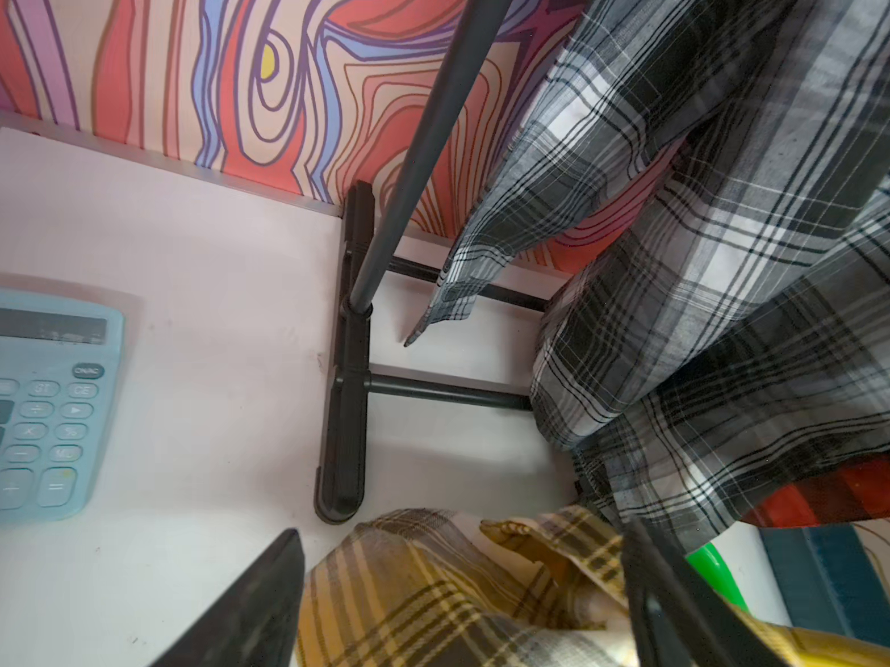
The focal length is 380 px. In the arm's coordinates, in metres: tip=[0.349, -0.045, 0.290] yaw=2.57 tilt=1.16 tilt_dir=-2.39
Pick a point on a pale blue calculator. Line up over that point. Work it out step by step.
Pale blue calculator: pixel (1, 401)
Where the gripper would land: (276, 604)
Gap right in the picture ≈ -0.207 m
Gap up in the picture ≈ 0.105 m
Picture right, in the arm's axes = (cos(yaw), sin(yaw)) = (cos(2.57), sin(2.57)) = (-0.841, 0.541)
Picture up, in the arm's axes = (-sin(yaw), cos(yaw)) = (-0.541, -0.841)
Move = gap right · picture right + gap up · picture up = -0.207 · (-0.841, 0.541) + 0.105 · (-0.541, -0.841) = (0.117, -0.200) m
New position = tip + move = (0.349, -0.045) + (0.117, -0.200) = (0.466, -0.245) m
Length of the move = √(0.117² + (-0.200)²) = 0.232 m
Lined up before moving (within 0.02 m)? 0.232 ≥ 0.02, so no
